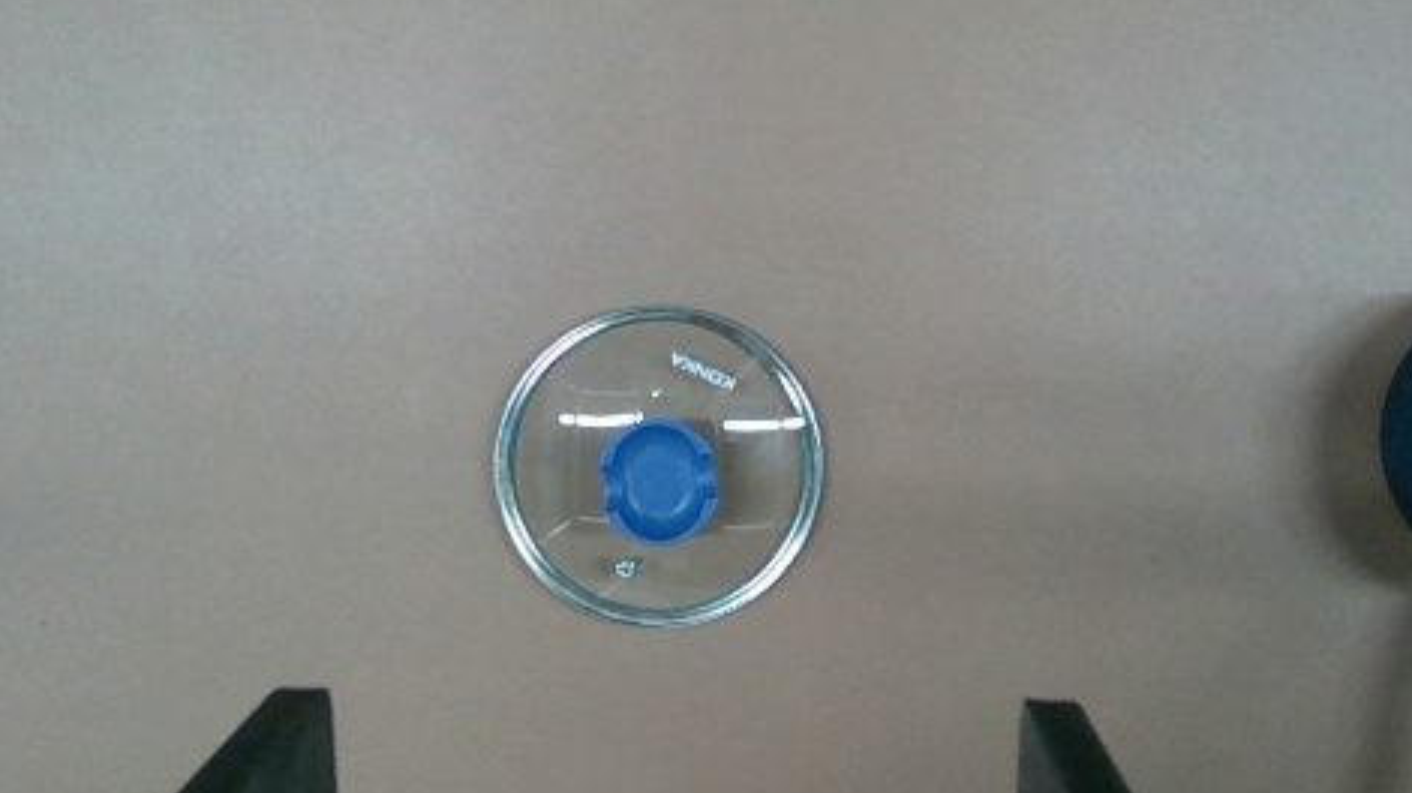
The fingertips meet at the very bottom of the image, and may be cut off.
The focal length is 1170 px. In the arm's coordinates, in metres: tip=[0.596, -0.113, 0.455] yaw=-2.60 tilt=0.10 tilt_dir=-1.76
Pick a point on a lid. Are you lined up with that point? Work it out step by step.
Lid: pixel (659, 449)
Where the gripper would land: (674, 445)
Gap right in the picture ≈ -0.008 m
Gap up in the picture ≈ -0.002 m
Picture right, in the arm's axes = (cos(yaw), sin(yaw)) = (cos(-2.60), sin(-2.60)) = (-0.857, -0.516)
Picture up, in the arm's axes = (-sin(yaw), cos(yaw)) = (0.516, -0.857)
Move = gap right × picture right + gap up × picture up = -0.008 × (-0.857, -0.516) + (-0.002) × (0.516, -0.857) = (0.006, 0.006) m
New position = tip + move = (0.596, -0.113) + (0.006, 0.006) = (0.602, -0.107) m
Distance to move = √(0.006² + 0.006²) = 0.008 m
Lined up (within 0.02 m)? 0.008 < 0.02, so yes
